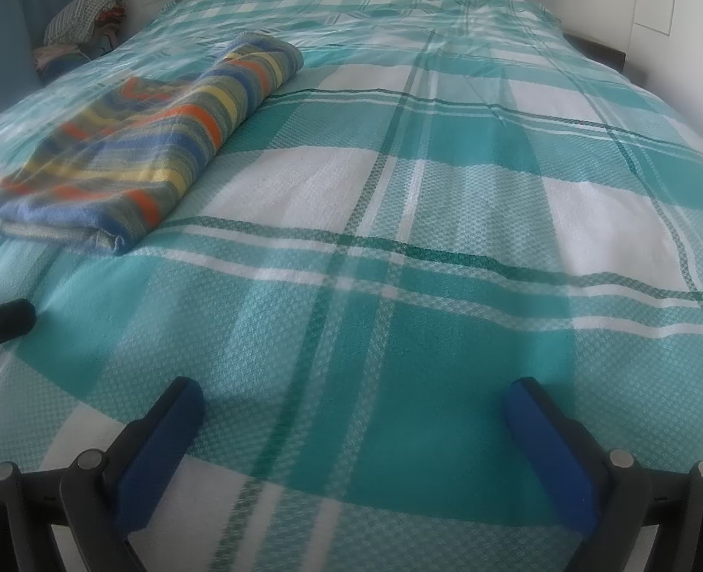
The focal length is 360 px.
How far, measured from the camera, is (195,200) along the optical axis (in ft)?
0.537

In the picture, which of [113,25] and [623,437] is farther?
[113,25]

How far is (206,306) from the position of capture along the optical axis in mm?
116

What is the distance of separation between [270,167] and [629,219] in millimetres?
191

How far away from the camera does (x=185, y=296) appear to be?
11.9 centimetres

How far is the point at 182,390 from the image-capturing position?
0.283ft

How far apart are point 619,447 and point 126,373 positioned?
0.152 metres

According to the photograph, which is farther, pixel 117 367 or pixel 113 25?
pixel 113 25

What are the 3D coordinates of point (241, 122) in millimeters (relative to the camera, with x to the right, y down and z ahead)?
(-77, -113, 225)

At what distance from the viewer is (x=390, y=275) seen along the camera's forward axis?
0.125 metres

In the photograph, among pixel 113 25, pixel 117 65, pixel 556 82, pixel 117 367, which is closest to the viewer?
pixel 117 367

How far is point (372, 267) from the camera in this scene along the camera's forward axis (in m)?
0.127

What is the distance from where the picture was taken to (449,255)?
0.132m

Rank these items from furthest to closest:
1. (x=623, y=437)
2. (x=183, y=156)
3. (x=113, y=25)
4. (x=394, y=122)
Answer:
(x=113, y=25)
(x=394, y=122)
(x=183, y=156)
(x=623, y=437)

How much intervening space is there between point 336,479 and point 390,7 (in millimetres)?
1210

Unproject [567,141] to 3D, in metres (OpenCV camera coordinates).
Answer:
(0.143, -0.095, 0.195)

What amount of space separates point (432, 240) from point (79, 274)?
157mm

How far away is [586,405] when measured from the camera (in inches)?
3.36

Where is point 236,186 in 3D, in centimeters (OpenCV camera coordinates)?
(-5.7, -4.9, 16.8)

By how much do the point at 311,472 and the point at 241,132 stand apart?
0.209 meters

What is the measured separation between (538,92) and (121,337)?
0.341m

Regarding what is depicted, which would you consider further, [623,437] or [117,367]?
[117,367]

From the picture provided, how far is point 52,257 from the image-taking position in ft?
0.468
